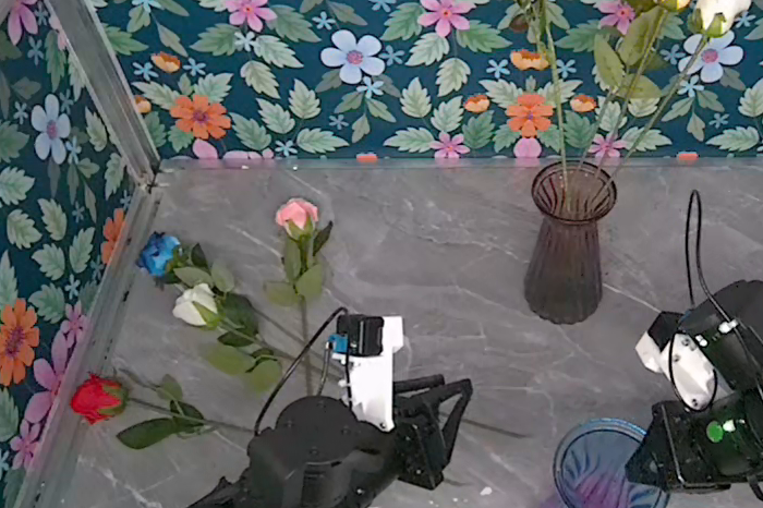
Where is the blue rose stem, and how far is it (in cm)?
(161, 256), 105.8 cm
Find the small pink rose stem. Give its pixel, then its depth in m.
(302, 282), 1.066 m
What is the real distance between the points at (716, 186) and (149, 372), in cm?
83.1
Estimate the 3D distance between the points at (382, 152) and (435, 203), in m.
0.141
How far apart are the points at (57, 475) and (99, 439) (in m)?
0.062
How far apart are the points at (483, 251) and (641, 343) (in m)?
0.451
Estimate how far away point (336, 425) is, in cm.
54.7
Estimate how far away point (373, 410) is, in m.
0.636
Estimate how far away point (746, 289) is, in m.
0.554
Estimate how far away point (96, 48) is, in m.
1.071
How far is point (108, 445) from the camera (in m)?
0.942
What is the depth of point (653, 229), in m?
1.153
